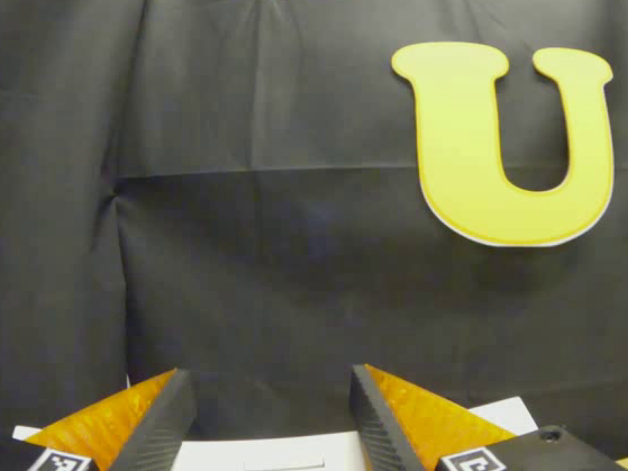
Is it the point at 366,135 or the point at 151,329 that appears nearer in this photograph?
the point at 366,135

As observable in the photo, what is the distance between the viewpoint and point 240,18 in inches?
22.51

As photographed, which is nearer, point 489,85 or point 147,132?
point 489,85

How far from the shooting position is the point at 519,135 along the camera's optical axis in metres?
0.442

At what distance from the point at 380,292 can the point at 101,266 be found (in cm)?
51.2

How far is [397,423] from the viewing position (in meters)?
0.102

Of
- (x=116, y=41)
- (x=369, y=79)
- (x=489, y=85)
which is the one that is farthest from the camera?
(x=116, y=41)

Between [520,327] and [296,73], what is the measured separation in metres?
0.578

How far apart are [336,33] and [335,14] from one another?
0.051 metres

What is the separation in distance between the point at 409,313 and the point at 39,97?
2.417ft

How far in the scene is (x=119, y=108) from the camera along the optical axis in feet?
2.049

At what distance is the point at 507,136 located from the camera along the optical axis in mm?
449

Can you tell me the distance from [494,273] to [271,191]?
0.367 m

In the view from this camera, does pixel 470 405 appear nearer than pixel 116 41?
Yes

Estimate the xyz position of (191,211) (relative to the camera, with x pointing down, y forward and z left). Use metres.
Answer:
(-0.046, 0.601, 0.214)

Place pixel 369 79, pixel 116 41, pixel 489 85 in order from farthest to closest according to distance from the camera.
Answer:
pixel 116 41, pixel 369 79, pixel 489 85

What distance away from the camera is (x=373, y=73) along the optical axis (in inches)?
19.83

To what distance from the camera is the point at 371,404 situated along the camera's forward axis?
119mm

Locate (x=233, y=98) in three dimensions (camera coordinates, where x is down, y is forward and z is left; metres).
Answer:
(-0.274, 0.578, 0.139)

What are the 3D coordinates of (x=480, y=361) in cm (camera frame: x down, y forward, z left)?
(21.8, 47.6, -25.7)

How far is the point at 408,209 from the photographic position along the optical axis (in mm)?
498

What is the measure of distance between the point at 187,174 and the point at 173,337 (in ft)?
1.170

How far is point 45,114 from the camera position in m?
0.465
